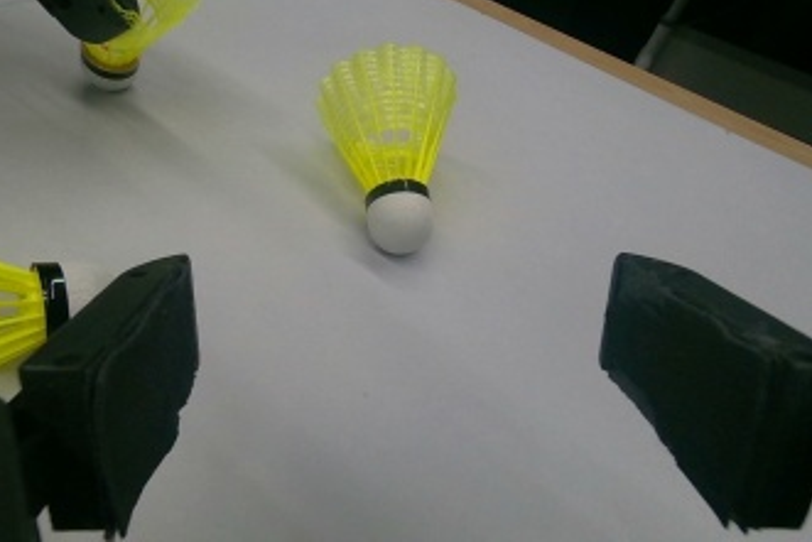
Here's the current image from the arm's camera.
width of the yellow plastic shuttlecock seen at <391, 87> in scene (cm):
4.6
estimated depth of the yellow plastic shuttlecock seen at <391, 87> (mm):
217
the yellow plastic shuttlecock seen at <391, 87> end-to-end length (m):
0.071
